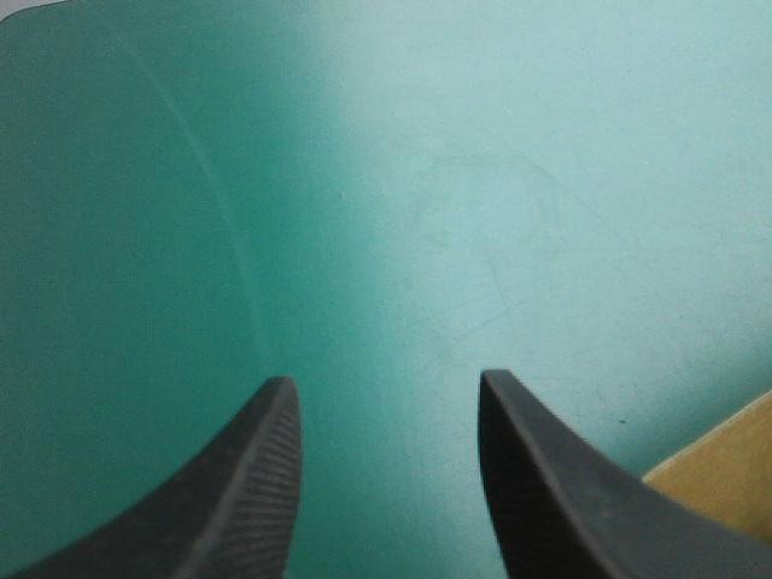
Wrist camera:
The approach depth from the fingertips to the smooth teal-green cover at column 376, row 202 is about 0.295 metres.
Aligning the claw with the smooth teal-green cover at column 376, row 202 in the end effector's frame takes 0.002 metres to the left and 0.035 metres down.
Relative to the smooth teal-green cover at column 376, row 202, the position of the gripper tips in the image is lower.
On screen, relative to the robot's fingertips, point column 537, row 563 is lower.
